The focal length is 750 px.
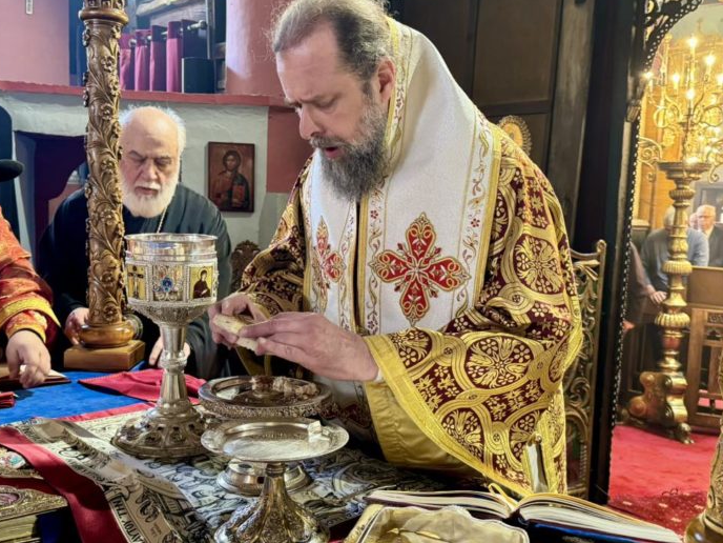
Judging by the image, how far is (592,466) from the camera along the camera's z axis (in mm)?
4480

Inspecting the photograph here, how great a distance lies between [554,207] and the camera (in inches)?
84.8

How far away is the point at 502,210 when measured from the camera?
2050 mm

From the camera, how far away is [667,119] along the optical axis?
6.82 m

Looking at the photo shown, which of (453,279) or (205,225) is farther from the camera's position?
(205,225)

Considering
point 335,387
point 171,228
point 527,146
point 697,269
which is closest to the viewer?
point 335,387

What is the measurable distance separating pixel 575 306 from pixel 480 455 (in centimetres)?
50

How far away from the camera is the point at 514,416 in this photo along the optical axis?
1.86m

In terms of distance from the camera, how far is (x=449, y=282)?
81.6 inches

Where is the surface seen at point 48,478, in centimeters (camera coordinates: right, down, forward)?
(-65, 43, 154)

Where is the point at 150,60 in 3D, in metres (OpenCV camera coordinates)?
(-2.10, -2.10, 7.51)

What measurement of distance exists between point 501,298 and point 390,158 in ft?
1.81

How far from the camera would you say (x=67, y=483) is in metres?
1.53

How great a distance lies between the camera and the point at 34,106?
3.88 metres

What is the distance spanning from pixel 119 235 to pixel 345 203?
4.49 ft

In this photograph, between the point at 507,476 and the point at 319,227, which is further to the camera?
the point at 319,227

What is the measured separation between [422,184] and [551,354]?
60cm

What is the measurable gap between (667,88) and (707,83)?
0.36 meters

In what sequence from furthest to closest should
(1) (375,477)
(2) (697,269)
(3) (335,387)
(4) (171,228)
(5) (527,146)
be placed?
(2) (697,269)
(5) (527,146)
(4) (171,228)
(3) (335,387)
(1) (375,477)

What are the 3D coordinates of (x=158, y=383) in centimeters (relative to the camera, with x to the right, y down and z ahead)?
(-75, 41, 273)

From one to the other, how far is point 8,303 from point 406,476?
1906mm

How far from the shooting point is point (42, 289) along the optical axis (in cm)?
316

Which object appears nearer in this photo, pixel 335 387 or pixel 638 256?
pixel 335 387
